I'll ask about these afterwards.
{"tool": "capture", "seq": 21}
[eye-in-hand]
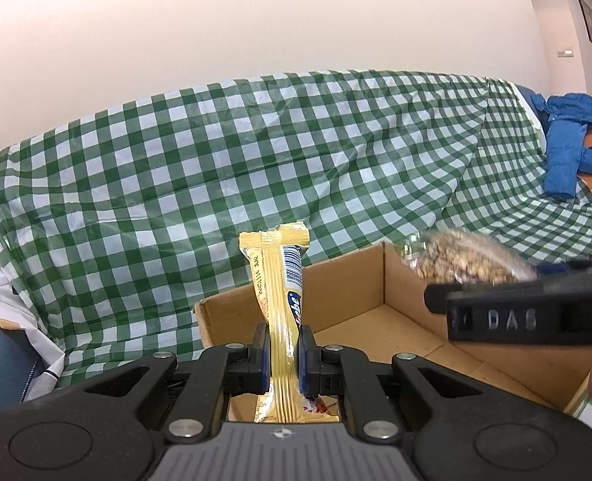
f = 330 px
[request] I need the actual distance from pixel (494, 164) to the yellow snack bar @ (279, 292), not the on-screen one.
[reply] 39.4in
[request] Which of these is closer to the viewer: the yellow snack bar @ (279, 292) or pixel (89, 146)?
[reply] the yellow snack bar @ (279, 292)
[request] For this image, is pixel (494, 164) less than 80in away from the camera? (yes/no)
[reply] yes
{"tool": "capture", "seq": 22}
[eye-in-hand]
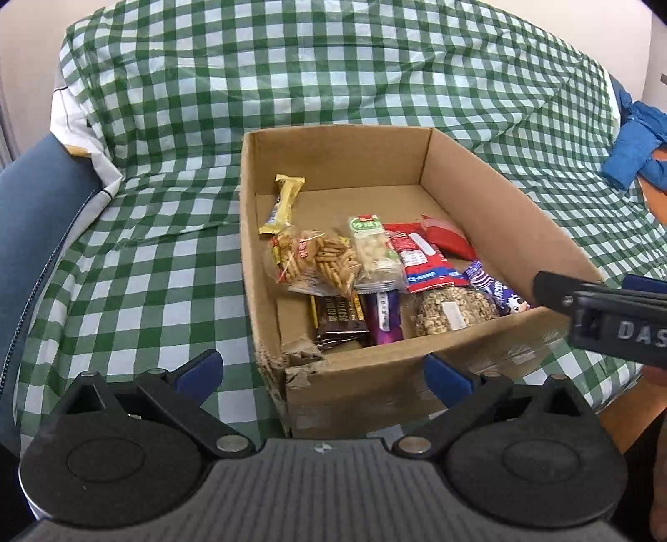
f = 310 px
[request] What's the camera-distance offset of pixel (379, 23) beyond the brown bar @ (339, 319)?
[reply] 9.0in
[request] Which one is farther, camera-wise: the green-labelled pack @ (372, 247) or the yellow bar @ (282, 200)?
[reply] the yellow bar
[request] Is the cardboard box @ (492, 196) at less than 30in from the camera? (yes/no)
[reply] yes
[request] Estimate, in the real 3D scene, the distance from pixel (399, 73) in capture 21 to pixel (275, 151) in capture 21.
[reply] 17.9in
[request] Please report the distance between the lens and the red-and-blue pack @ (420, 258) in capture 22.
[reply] 11.9in
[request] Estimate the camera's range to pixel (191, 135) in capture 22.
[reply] 21.0in
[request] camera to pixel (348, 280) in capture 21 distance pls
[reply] 17.8in
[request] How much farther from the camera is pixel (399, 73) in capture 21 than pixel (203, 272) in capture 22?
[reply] 17.1in
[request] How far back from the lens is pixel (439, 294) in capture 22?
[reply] 10.8in
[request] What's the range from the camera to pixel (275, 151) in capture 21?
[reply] 25.7in
